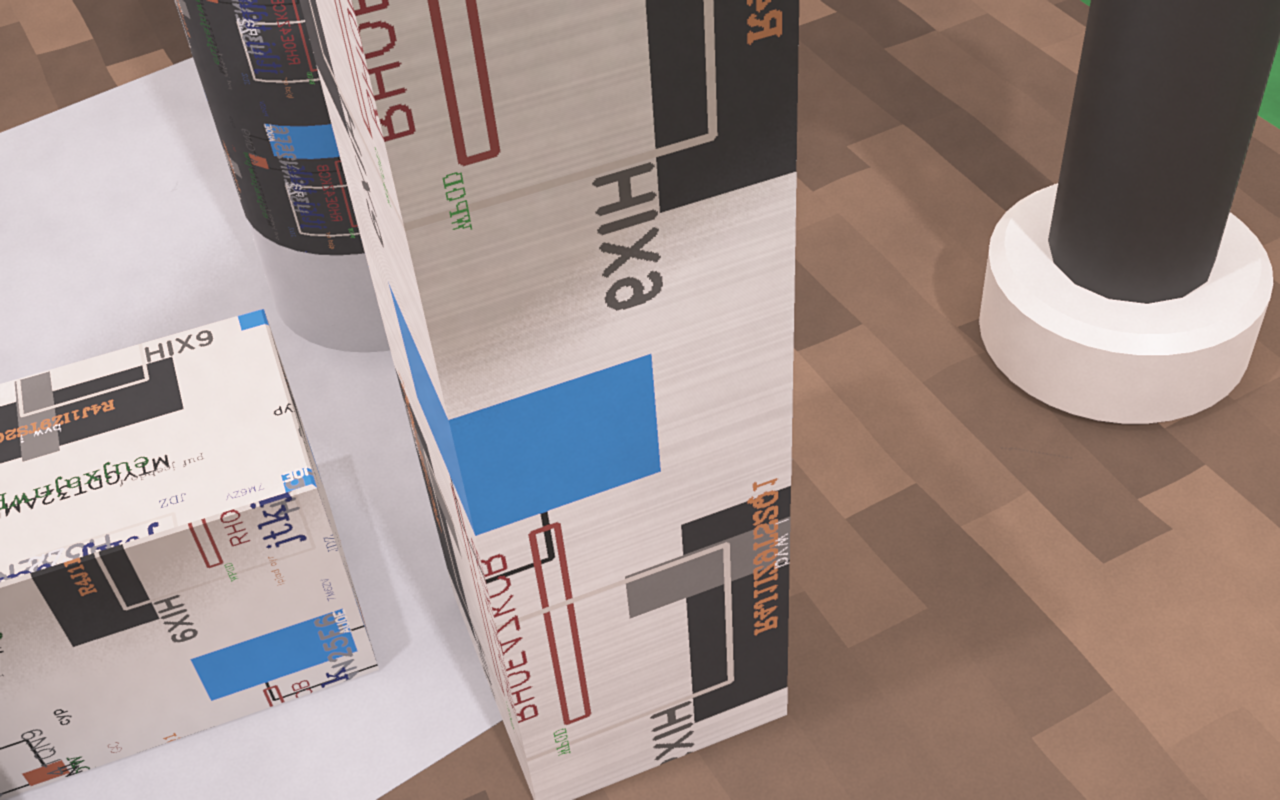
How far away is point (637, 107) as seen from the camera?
21.6 cm

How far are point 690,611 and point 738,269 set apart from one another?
0.092 meters

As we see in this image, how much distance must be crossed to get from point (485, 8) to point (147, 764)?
0.238m

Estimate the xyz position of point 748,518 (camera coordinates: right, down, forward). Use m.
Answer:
(0.022, 0.024, 0.295)

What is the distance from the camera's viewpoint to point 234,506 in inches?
12.48

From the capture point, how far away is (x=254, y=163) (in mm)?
411

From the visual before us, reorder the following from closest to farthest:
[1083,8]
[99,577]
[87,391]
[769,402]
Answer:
1. [769,402]
2. [99,577]
3. [87,391]
4. [1083,8]

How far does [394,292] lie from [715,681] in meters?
0.124

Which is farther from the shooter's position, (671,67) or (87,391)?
(87,391)

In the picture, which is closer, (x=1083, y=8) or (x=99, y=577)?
(x=99, y=577)

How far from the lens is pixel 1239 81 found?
349 mm

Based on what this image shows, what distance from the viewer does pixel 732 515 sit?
0.958 feet

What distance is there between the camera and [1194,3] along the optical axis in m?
0.334

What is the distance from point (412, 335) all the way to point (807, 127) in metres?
0.300

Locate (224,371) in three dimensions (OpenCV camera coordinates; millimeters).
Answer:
(-100, -7, 347)

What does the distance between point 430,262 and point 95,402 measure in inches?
6.21

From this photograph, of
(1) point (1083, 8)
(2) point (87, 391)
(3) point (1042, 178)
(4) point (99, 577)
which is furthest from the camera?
(1) point (1083, 8)

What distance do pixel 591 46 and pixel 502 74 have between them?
0.044 feet

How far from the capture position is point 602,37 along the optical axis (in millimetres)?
205

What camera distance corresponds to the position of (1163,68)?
34.8 centimetres

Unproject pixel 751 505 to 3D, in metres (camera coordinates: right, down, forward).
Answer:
(0.023, 0.021, 0.292)

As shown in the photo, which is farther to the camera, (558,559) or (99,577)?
(99,577)

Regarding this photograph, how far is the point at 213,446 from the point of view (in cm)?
33.0
